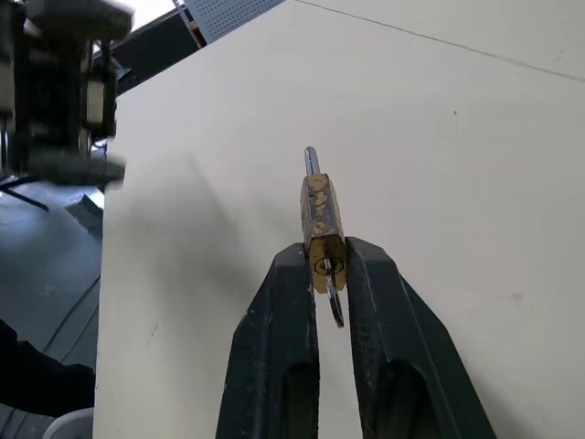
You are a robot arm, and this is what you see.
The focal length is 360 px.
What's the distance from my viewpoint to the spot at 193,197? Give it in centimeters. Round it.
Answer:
roughly 33 cm
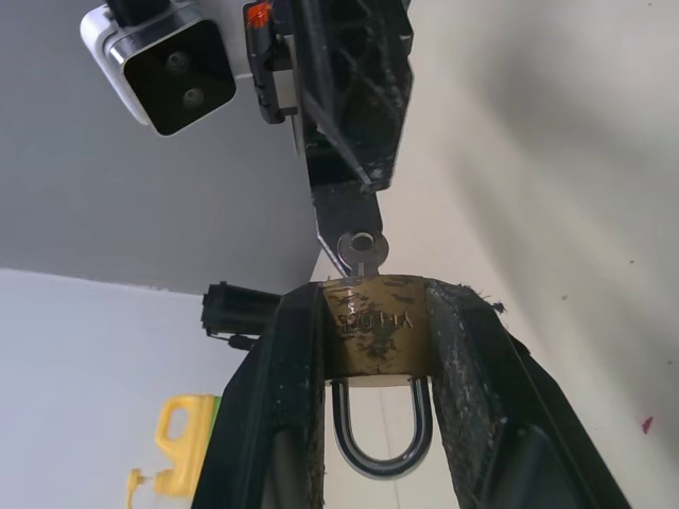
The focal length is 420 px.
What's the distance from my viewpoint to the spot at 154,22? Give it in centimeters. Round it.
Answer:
roughly 15 cm
